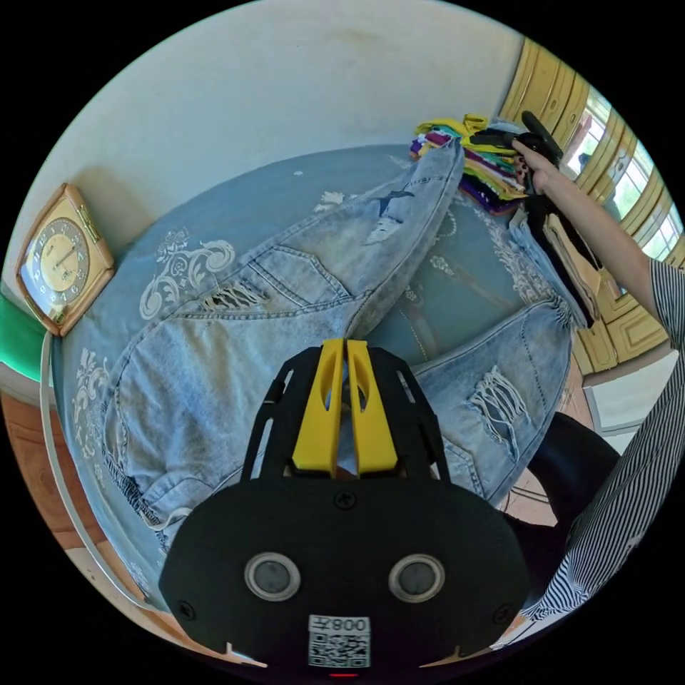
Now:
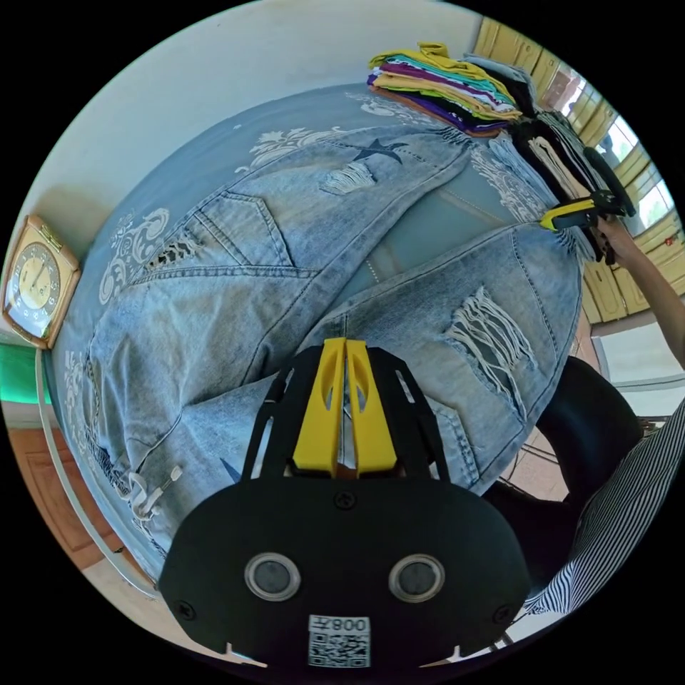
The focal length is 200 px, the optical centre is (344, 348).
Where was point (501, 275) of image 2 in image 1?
[509, 354]
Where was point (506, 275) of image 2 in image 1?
[512, 353]
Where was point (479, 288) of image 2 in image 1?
[494, 366]
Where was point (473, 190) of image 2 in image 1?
[495, 276]
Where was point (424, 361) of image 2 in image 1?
[452, 419]
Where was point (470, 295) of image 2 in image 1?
[488, 371]
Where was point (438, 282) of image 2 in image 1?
[470, 360]
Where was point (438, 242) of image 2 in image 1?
[468, 327]
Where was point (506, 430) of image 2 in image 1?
[504, 468]
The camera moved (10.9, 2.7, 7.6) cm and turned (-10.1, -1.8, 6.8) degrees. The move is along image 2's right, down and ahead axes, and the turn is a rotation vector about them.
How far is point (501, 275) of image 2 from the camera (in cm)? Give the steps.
In image 1: (509, 354)
Lens distortion: too large to triangulate
Depth by eye ≈ 25.2 cm
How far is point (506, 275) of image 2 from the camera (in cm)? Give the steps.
In image 1: (512, 353)
Lens distortion: too large to triangulate
Depth by eye ≈ 25.3 cm
